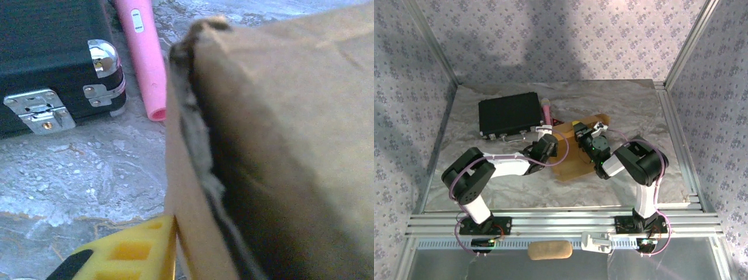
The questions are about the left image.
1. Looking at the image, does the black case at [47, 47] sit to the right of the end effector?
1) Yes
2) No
2
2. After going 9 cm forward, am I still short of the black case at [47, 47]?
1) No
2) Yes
1
